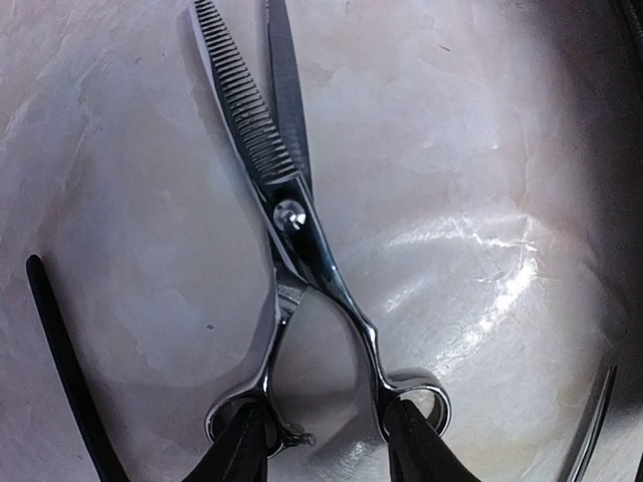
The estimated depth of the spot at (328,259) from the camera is 9.3 cm.
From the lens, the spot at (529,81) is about 8.9 cm away.
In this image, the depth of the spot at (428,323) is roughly 9.5 cm.
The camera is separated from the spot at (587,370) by 9.6 cm.
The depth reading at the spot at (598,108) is 8.9 cm.
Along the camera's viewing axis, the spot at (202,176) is 9.2 cm out.
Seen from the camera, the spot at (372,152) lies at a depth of 9.2 cm.
